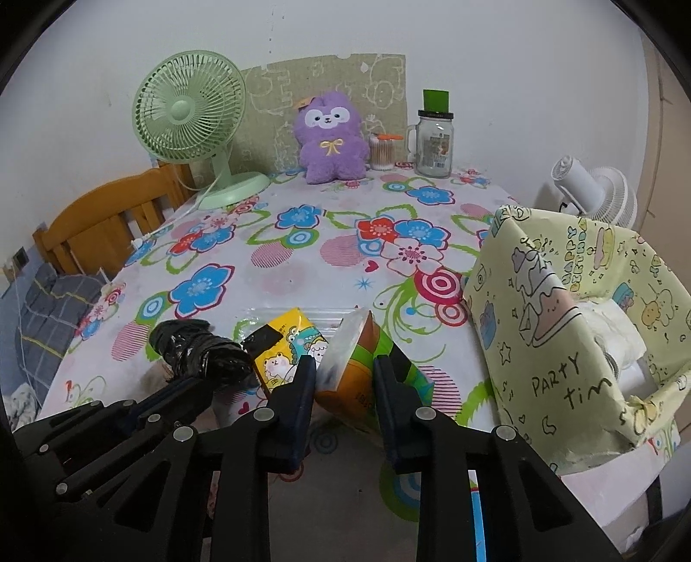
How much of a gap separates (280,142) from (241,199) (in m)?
0.202

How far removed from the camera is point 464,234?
0.307 metres

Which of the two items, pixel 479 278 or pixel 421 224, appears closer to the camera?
pixel 479 278

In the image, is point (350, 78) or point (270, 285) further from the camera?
point (350, 78)

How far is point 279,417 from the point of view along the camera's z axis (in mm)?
78

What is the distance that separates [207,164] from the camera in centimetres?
56.3

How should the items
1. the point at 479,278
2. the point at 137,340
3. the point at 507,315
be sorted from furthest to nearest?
the point at 137,340 > the point at 479,278 > the point at 507,315

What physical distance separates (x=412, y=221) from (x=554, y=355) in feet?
0.915

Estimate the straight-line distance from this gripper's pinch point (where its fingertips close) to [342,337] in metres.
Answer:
0.016

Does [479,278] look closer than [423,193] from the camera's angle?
Yes

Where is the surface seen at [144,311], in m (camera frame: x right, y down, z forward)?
(-0.237, 0.018, 0.252)

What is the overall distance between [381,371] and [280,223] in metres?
0.314

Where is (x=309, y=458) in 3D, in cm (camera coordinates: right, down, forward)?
(-2.0, 9.8, 13.9)

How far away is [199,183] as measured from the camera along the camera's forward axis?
59.3 cm

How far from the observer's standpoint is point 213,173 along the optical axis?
580 millimetres

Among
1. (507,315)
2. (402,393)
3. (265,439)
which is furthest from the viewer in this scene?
(507,315)

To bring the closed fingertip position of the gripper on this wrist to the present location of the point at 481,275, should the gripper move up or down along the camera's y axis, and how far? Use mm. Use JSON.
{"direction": "up", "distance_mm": 52}

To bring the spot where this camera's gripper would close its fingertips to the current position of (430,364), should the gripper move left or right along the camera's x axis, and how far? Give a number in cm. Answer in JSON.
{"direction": "right", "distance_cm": 6.2}

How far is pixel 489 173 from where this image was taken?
1.946ft

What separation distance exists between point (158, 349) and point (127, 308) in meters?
0.162

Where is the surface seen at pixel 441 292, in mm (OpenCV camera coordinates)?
(91, -4, 236)

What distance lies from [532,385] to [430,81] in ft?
2.137

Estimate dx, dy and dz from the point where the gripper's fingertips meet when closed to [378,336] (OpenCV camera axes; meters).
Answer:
(0.017, -0.016, 0.004)

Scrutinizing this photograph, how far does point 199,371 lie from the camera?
5.60 inches

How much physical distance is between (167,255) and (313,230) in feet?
0.757

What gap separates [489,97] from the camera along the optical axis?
0.450 m

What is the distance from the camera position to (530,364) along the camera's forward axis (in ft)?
0.351
